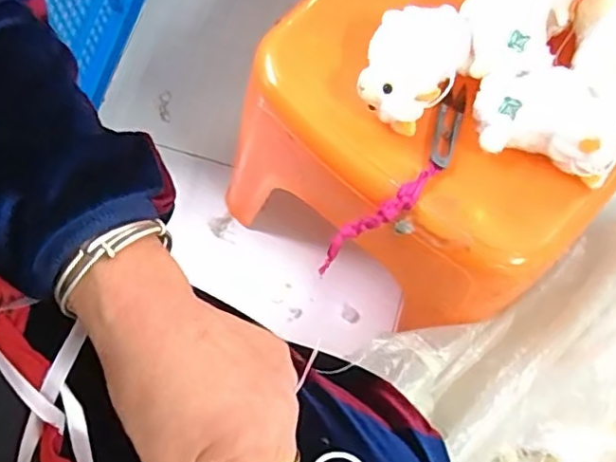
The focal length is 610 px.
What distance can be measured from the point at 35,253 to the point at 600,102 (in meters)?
0.444

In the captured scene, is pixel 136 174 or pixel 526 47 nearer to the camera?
pixel 136 174

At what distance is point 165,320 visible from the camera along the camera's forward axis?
27.7 cm

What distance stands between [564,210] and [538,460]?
29.6 cm

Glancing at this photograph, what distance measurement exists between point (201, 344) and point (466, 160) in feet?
1.138

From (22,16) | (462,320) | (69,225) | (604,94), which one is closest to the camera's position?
(69,225)

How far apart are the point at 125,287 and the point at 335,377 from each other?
169 mm

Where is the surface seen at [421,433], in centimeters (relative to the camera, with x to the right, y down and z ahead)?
(6.7, 12.0, 35.8)

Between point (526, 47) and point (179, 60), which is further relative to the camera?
point (179, 60)

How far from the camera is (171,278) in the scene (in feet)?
0.967

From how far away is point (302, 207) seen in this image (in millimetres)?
832

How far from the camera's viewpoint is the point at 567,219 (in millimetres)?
523

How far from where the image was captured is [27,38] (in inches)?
12.77

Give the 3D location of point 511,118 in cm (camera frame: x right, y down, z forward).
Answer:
(16.8, -9.3, 51.6)

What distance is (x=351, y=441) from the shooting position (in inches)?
13.04

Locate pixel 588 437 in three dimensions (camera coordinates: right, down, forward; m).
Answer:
(0.292, 0.215, 0.637)

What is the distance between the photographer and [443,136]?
1.801ft

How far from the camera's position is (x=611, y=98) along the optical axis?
507 mm

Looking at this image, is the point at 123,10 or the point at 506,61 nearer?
the point at 506,61

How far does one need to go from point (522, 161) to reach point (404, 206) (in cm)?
12.1

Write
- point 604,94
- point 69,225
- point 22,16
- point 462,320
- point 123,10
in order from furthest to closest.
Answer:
point 123,10 > point 462,320 > point 604,94 > point 22,16 > point 69,225

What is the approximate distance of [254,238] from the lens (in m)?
0.840

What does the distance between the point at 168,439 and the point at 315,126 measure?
0.337 m
